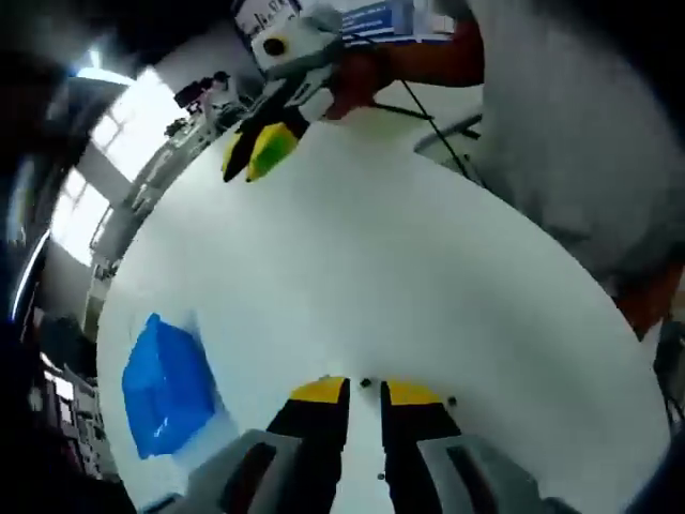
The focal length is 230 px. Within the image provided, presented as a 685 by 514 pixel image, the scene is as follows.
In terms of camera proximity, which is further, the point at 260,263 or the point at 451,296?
the point at 260,263

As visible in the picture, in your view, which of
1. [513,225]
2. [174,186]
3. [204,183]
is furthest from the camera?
[174,186]

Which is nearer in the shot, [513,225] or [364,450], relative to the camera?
[364,450]

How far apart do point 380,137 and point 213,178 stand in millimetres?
368

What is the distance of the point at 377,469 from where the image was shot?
111mm

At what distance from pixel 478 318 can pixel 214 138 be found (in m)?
1.53

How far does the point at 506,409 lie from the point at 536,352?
43 mm

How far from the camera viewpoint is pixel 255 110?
15.4 cm

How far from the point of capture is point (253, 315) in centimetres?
19.0

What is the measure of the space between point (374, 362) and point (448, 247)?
0.10 metres

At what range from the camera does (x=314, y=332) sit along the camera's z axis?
0.17 metres

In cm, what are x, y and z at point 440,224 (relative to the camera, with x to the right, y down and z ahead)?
(6.7, -4.4, 17.3)

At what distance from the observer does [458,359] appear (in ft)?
0.42

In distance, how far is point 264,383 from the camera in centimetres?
15.9

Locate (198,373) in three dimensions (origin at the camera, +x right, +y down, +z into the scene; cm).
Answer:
(-16.4, 9.7, 17.3)

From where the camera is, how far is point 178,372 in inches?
5.81

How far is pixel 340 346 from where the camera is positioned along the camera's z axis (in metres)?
0.16
